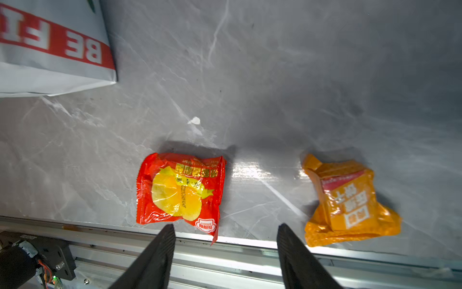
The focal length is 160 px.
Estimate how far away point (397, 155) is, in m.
0.118
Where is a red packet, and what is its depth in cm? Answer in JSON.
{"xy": [180, 190], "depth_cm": 15.2}
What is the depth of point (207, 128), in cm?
15.5
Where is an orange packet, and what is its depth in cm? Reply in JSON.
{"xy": [347, 202], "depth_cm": 11.2}
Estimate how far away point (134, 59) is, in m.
0.161
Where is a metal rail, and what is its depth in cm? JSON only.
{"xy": [249, 260], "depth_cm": 17.9}
